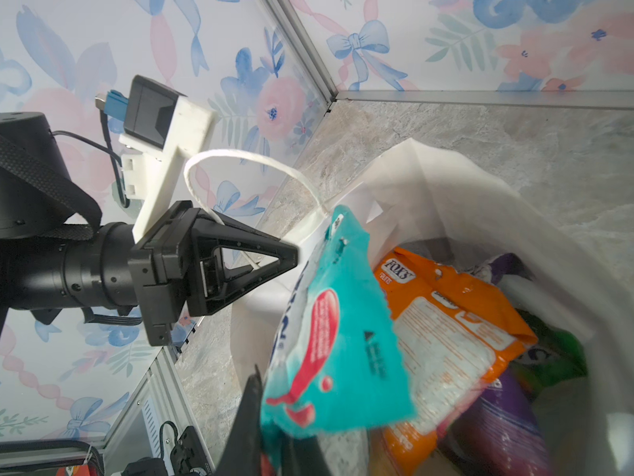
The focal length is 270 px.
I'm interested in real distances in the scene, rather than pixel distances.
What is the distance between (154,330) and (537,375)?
296 millimetres

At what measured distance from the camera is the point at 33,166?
4.77 inches

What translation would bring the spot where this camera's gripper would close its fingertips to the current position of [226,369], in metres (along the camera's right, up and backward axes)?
(-0.162, -0.190, -0.407)

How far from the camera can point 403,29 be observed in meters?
0.466

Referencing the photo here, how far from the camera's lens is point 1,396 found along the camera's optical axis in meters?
0.410

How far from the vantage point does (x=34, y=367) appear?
0.434 m

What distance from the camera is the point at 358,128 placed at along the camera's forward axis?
575 millimetres

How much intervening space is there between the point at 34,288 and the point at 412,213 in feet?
0.912

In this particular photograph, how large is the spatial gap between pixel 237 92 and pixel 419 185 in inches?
19.25

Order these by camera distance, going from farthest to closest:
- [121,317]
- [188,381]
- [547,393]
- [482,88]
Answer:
[188,381] → [482,88] → [547,393] → [121,317]

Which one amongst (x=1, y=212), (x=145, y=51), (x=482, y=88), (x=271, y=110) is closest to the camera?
(x=1, y=212)

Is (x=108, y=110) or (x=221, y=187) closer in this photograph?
(x=108, y=110)

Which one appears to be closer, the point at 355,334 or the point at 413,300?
the point at 355,334

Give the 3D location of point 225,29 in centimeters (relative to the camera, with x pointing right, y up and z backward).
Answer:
(-17.6, 37.2, -48.5)

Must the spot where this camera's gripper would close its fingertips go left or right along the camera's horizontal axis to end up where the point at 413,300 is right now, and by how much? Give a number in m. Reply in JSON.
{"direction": "right", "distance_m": 0.082}

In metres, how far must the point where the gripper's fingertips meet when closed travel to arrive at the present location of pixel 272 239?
0.118

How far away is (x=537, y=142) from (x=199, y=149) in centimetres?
43.6

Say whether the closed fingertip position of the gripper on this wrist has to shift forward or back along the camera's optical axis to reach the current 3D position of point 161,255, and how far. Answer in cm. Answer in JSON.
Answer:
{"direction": "forward", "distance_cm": 4.6}

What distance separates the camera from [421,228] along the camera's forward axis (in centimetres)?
24.9

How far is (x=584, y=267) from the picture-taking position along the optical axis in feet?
0.452

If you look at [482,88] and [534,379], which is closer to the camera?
[534,379]

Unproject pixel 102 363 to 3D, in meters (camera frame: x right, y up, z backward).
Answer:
(-0.480, -0.265, -0.527)

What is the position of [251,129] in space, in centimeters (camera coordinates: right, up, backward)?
(-15.3, 23.1, -59.3)

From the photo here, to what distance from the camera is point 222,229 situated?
178mm

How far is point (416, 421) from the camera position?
83mm

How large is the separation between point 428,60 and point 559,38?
16.2 centimetres

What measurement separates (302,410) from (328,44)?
2.163 feet
